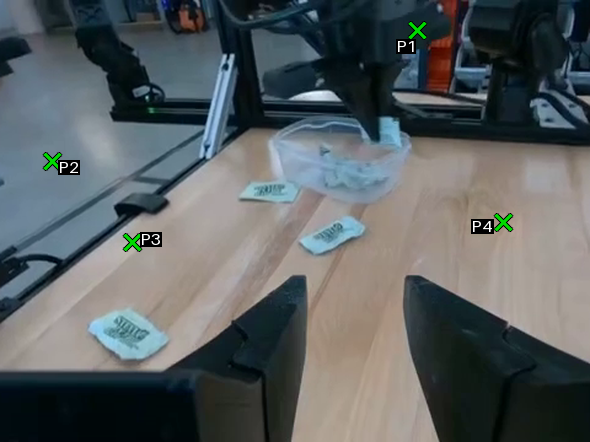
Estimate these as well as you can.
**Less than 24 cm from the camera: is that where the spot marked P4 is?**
No

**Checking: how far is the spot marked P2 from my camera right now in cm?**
Estimated at 282.4 cm.

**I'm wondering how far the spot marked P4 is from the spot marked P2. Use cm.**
It comes to 313.0 cm.

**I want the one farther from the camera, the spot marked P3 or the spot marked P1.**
It's the spot marked P3.

